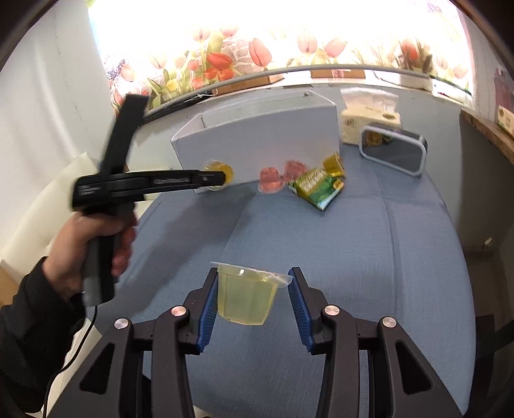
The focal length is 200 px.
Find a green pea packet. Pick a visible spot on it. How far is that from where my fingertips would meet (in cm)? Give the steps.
Where the fingertips would meet: pixel (255, 276), depth ~ 12.9 cm
Green pea packet: pixel (316, 186), depth ~ 27.8 cm
Forward = object depth - fingertip depth = 27.8 - 12.9 = 14.9 cm
Right of the fingertips ~ 9.2 cm
Down from the fingertips ~ -8.8 cm
Straight-line distance = sqrt(forward**2 + right**2 + down**2) = sqrt(14.9**2 + 9.2**2 + (-8.8)**2) = 19.6 cm
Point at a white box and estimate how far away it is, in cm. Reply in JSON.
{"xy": [250, 135], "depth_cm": 29.7}
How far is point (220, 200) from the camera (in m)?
0.339
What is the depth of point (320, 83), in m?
0.454
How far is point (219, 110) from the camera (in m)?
0.441
